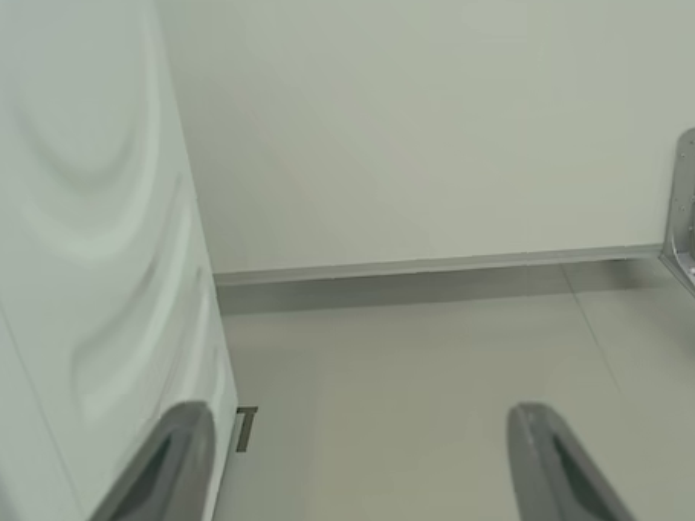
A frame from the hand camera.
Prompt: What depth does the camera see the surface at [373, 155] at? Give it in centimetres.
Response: It's roughly 104.5 cm from the lens.

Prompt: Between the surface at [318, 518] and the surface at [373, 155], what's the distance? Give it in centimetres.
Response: Somewhere around 50.2 cm.

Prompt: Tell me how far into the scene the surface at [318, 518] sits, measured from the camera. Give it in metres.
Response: Roughly 0.752 m.

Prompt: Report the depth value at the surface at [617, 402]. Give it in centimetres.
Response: The camera is 88.8 cm from the surface at [617, 402].

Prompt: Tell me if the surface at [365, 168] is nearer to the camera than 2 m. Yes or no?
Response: yes

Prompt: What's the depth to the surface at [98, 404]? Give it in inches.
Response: Its depth is about 18.7 in.

